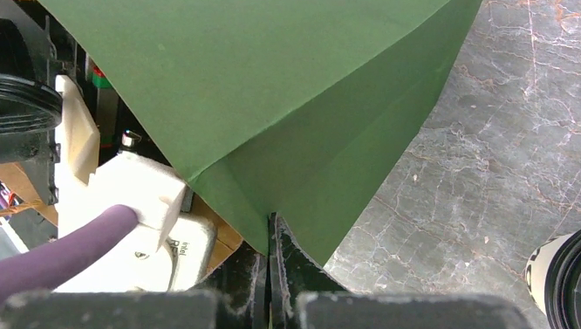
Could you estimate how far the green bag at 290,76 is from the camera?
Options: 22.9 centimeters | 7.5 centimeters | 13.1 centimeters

13.1 centimeters

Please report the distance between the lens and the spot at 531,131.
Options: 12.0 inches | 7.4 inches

12.0 inches

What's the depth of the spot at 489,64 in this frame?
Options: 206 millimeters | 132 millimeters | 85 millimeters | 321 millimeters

321 millimeters

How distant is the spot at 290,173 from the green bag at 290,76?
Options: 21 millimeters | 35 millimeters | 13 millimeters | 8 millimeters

35 millimeters

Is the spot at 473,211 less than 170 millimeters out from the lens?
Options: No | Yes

No

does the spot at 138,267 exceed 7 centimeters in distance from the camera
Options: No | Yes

Yes

